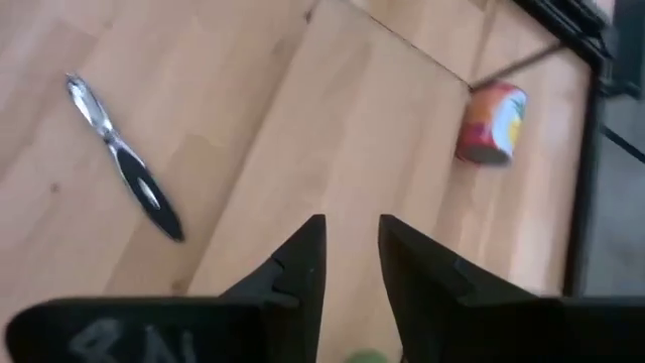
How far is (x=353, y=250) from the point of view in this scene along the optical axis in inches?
11.43

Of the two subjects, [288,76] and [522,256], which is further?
[522,256]

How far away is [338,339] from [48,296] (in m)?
0.223

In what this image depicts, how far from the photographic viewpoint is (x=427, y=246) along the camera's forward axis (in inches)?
3.27

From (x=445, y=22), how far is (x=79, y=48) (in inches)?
16.70

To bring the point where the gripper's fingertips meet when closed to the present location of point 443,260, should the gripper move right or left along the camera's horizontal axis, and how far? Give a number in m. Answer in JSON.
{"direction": "right", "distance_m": 0.018}

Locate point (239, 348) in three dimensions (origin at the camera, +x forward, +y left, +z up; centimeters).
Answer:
(3.5, 0.9, -1.8)

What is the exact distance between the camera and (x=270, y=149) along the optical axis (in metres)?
0.275

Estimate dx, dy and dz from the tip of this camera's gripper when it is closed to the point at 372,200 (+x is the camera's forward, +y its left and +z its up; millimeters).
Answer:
(197, -37, 1)

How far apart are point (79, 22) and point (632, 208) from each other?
85.05 inches

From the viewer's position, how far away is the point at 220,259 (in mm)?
247

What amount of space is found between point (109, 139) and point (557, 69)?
24.88 inches

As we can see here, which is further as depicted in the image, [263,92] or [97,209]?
[263,92]

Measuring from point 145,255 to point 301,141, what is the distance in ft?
0.526

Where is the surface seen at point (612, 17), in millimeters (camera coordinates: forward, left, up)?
(584, -524, 295)

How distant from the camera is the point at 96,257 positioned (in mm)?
254

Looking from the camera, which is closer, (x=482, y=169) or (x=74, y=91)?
(x=74, y=91)

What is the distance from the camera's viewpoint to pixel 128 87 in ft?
0.922

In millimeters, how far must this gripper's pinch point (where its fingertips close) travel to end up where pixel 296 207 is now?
170

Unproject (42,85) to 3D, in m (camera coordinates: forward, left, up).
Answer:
(0.257, 0.221, 0.077)

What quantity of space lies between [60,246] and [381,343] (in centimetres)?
27.1

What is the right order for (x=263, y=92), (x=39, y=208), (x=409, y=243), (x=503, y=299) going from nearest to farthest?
(x=503, y=299) < (x=409, y=243) < (x=39, y=208) < (x=263, y=92)

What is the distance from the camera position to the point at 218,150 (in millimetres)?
302

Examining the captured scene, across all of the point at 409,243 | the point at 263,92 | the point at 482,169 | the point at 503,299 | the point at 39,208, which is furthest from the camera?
the point at 482,169

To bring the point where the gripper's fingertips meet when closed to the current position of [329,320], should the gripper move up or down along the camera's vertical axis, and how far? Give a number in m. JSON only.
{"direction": "down", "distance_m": 0.097}

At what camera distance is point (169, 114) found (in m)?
0.291

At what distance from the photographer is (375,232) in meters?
0.302
